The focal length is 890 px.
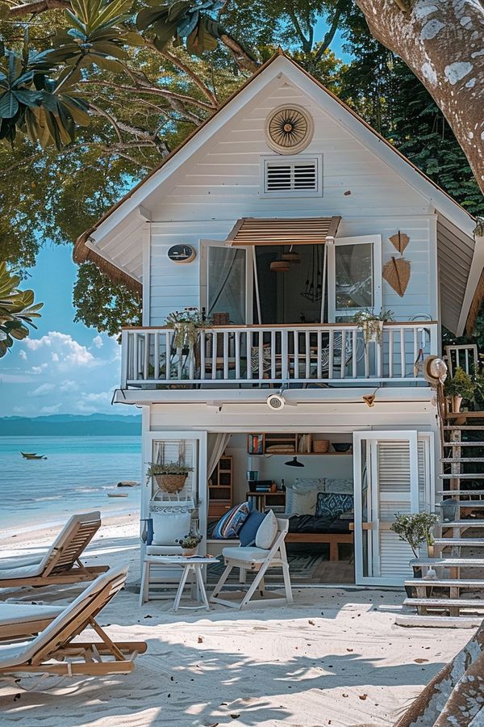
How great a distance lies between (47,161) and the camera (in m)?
21.4

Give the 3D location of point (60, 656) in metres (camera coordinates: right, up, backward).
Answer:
(-1.27, -2.05, -6.25)

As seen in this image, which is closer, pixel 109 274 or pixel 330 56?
pixel 109 274

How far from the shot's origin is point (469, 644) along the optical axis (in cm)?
355

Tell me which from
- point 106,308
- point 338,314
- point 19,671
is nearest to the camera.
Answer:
point 19,671

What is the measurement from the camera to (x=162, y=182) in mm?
12227

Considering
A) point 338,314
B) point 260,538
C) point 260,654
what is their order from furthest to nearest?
1. point 338,314
2. point 260,538
3. point 260,654

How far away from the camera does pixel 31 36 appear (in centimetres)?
1838

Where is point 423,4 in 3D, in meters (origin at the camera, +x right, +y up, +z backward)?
(0.81, 1.61, -4.00)

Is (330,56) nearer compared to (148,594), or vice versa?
(148,594)

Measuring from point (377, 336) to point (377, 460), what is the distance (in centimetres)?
167

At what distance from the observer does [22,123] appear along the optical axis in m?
6.80

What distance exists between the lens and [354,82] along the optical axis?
21.2 meters

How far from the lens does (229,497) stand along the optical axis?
1697 centimetres

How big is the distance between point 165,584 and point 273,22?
49.4 ft

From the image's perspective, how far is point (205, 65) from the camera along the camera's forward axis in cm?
1950

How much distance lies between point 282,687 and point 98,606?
1.41m

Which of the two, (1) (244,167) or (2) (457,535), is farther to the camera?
(1) (244,167)

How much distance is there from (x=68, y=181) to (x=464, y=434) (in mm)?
10883

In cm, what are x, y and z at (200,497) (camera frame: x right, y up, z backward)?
(-55, -177, -1174)

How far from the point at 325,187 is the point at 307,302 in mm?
3973

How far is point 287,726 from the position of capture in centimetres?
532

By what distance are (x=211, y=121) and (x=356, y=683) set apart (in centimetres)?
825
